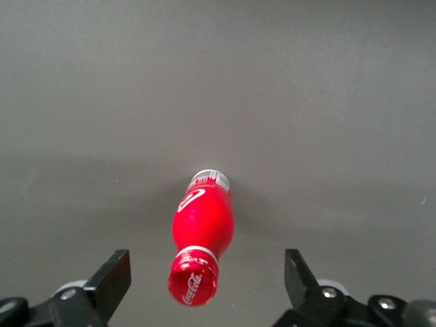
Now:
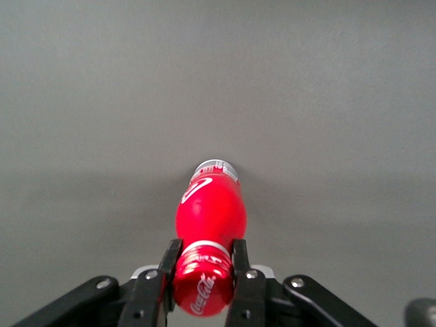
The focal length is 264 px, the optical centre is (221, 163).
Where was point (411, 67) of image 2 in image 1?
[406, 85]
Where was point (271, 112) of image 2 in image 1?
[273, 118]
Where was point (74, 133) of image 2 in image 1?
[84, 124]
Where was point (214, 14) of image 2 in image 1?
[226, 21]
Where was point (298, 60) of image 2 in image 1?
[302, 71]
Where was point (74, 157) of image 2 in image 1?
[83, 146]
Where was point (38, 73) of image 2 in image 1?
[54, 64]
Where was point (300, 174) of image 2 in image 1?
[296, 178]
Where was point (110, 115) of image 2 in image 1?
[120, 109]
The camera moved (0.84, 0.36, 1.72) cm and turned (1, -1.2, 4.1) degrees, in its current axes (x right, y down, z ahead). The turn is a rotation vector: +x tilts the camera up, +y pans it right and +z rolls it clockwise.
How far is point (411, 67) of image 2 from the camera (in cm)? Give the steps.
In image 1: (406, 85)
Lens distortion: small
With the camera's turn undone = (406, 85) rotated by (-1, 1.2, -4.1) degrees = (407, 76)
Parallax in y = 76 - 67 = 9 px, too small to triangulate
Depth by eye ~ 28.2 cm
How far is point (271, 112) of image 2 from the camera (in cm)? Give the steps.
In image 1: (273, 118)
Lens distortion: small
With the camera's turn undone = (273, 118) rotated by (-1, 1.2, -4.1) degrees = (275, 119)
Parallax in y = 119 - 112 = 7 px, too small to triangulate
Depth by eye ~ 28.9 cm
